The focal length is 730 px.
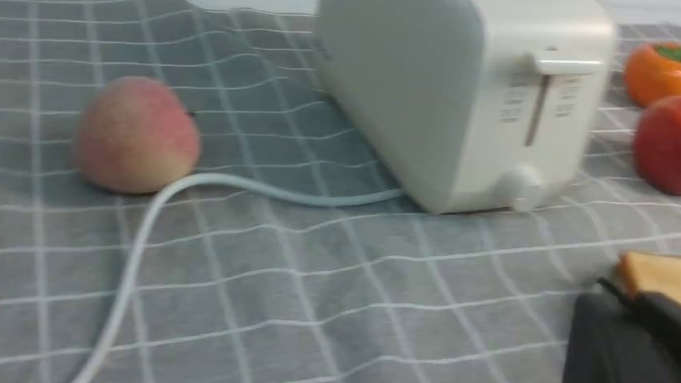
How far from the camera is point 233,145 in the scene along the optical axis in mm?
528

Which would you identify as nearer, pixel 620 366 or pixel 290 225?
pixel 620 366

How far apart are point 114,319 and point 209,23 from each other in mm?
371

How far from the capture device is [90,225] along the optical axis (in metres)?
0.429

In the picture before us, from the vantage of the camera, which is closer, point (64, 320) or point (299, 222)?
point (64, 320)

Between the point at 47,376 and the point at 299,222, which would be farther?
the point at 299,222

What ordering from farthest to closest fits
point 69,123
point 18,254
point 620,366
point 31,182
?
1. point 69,123
2. point 31,182
3. point 18,254
4. point 620,366

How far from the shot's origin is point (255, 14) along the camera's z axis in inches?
28.48

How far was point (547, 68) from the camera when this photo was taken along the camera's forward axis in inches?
17.38

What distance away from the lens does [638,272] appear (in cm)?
47.2

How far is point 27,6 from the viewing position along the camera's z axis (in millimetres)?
625

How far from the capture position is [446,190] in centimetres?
49.6

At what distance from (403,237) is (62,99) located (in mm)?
264

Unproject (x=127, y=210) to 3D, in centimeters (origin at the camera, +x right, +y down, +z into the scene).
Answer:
(-13.0, 1.1, 44.7)

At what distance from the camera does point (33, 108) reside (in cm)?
50.8

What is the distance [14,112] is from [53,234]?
129 millimetres

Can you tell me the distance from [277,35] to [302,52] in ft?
0.127

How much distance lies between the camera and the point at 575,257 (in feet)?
1.713

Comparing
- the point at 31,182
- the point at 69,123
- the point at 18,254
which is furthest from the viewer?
the point at 69,123

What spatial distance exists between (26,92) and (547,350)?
0.392m

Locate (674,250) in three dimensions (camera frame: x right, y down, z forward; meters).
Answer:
(0.254, 0.045, 0.563)

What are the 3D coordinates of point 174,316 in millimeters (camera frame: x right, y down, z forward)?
(-88, 66, 390)

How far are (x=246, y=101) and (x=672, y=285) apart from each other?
335 millimetres
